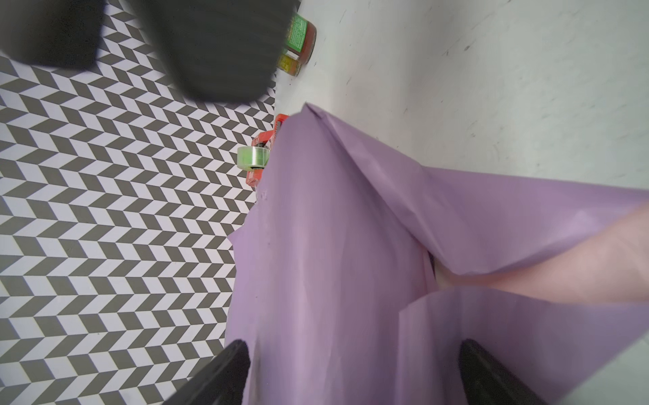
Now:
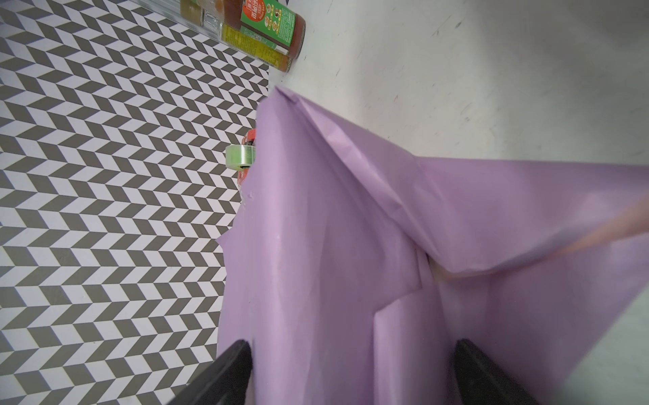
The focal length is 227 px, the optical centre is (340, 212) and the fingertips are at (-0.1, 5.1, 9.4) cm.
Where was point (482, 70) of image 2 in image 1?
[488, 91]
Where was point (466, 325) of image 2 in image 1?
[466, 323]
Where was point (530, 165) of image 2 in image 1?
[528, 182]
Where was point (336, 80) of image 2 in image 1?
[346, 89]
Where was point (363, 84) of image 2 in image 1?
[373, 95]
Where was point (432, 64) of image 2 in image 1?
[441, 82]
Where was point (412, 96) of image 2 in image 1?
[421, 110]
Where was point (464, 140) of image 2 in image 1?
[468, 155]
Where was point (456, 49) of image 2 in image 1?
[464, 69]
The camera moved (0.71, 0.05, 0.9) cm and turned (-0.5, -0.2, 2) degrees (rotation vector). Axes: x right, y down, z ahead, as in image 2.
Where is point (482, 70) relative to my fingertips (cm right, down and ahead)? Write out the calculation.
Same point in image 1: (488, 91)
Lens distortion: small
Corrected for the turn = (488, 91) rotated by (0.5, 0.2, -2) degrees = (485, 83)
Disparity in y = 83 - 70 = 13 px
Pixels from centre = 83 - 212 = -129 px
Depth = (focal length · move down - pixels from centre · move ahead) / disparity = (227 · 0.05 - (-129) · 0.9) / 13 = (11.35 - (-116.1)) / 13 = 127.45 / 13 = 9.8 cm
Right of the camera ≈ 6.1 cm
Down from the camera ≈ -5.8 cm
Offset = (right, down, depth) - fingertips = (6.1, -5.8, 9.8) - (-0.1, 5.1, 9.4) = (6.2, -10.9, 0.4) cm
Is that point where the fingertips would close? no
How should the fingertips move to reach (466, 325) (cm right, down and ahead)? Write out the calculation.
Same point in image 1: (466, 323)
Lens distortion: small
Corrected for the turn = (466, 323) rotated by (0.5, 0.2, -2) degrees = (470, 316)
Disparity in y = 316 - 325 = -9 px, too small to triangulate
Depth by eye ≈ 9.5 cm
Right of the camera ≈ 5.3 cm
Down from the camera ≈ 4.4 cm
Offset = (right, down, depth) - fingertips = (5.3, 4.4, 9.5) - (-0.1, 5.1, 9.4) = (5.4, -0.7, 0.1) cm
Is that point where the fingertips would close? no
